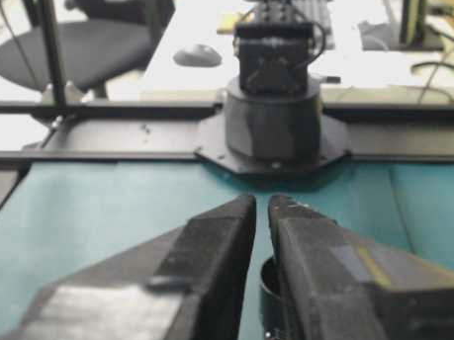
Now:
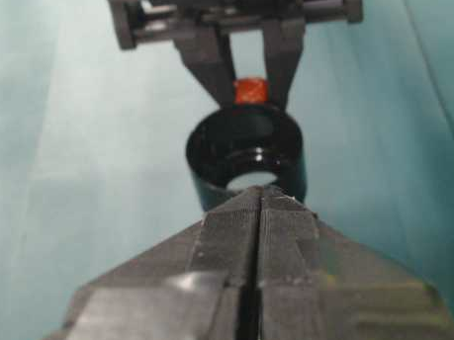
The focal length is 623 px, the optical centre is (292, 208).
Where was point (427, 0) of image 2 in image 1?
[434, 250]
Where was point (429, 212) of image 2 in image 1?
out of view
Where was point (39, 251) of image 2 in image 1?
out of view
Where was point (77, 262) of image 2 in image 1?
out of view
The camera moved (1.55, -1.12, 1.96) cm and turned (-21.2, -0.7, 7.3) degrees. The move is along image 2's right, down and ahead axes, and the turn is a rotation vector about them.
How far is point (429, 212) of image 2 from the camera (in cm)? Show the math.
Match in image 1: out of view, so can't triangulate
Estimated depth ≈ 44.6 cm
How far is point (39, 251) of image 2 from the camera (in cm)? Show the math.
Match in image 1: out of view, so can't triangulate
Estimated depth ≈ 45.2 cm
